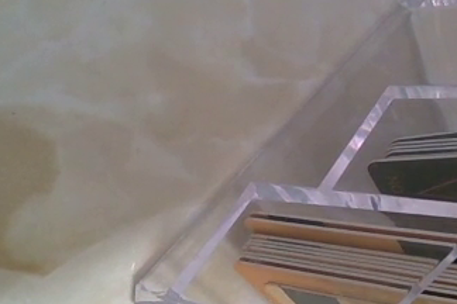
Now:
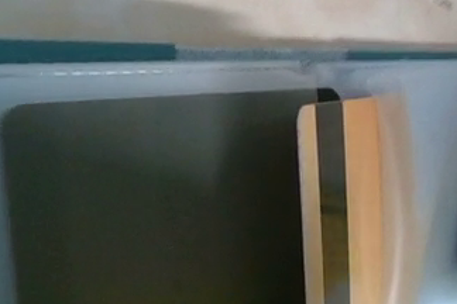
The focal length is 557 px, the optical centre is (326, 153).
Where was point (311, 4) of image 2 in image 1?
out of view
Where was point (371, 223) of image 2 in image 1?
out of view
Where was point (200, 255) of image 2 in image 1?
out of view
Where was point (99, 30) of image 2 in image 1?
out of view
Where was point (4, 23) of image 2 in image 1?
out of view
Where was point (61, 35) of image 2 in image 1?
out of view
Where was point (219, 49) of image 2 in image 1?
out of view
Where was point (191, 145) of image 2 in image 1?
out of view
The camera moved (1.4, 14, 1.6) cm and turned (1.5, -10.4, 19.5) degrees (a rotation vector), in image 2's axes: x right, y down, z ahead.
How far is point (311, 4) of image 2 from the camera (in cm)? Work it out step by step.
Match in image 1: out of view, so can't triangulate
Depth ≈ 11.7 cm
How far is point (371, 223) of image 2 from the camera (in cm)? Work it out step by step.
Match in image 1: out of view, so can't triangulate
Depth ≈ 11.9 cm
